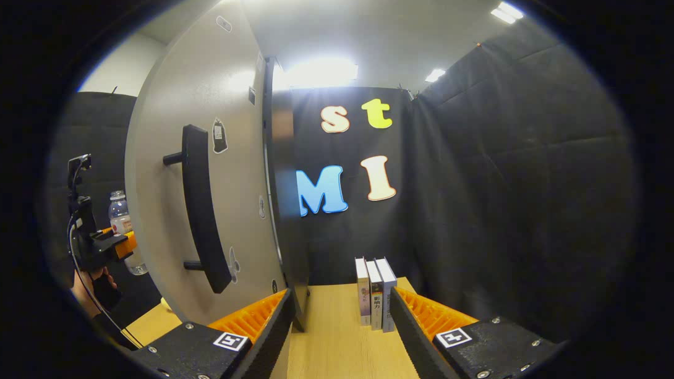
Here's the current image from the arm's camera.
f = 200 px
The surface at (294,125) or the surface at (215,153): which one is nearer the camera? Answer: the surface at (215,153)
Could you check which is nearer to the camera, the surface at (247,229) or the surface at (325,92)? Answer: the surface at (247,229)
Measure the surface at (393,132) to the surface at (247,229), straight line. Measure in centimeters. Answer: 121.8 centimeters
